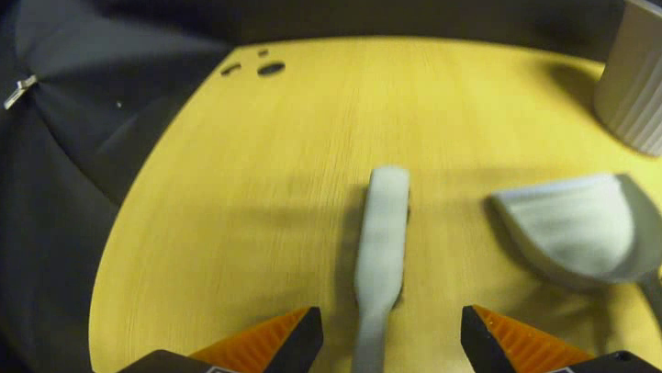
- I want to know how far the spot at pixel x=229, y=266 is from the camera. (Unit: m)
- around 0.262 m
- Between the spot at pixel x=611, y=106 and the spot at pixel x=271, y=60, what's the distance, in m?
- around 0.593 m
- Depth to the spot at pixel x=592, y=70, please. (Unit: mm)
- around 387 mm
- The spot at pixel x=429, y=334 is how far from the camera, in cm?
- around 19.6 cm
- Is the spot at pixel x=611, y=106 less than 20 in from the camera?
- yep
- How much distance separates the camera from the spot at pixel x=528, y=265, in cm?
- around 21.2 cm
